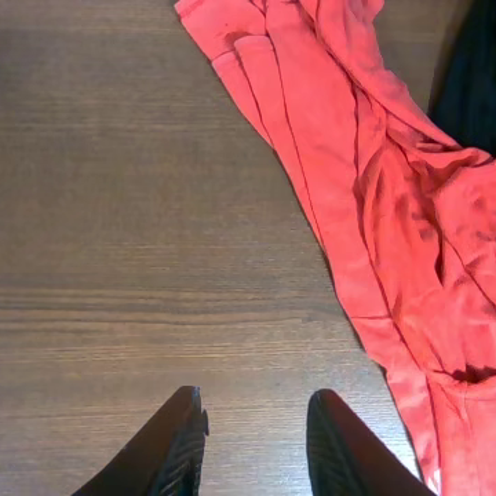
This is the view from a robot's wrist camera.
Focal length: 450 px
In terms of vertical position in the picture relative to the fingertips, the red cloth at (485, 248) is further up.
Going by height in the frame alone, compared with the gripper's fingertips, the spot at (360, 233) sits higher.
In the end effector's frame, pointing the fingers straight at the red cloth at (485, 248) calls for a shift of 0.206 m right and 0.096 m down.
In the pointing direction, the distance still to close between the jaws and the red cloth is 0.293 m.
